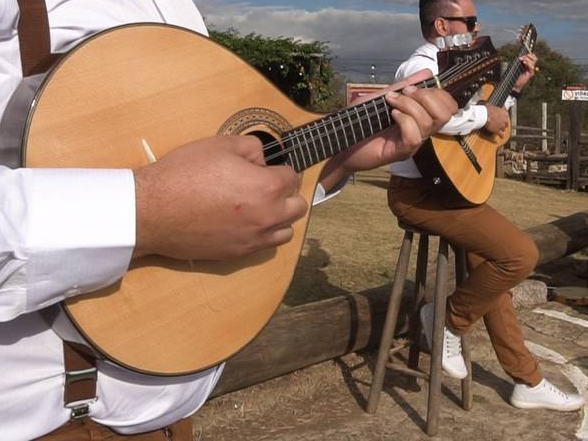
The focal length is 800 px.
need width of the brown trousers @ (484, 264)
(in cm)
Approx. 41.9 cm
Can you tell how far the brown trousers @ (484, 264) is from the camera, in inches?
Approx. 124.2 in
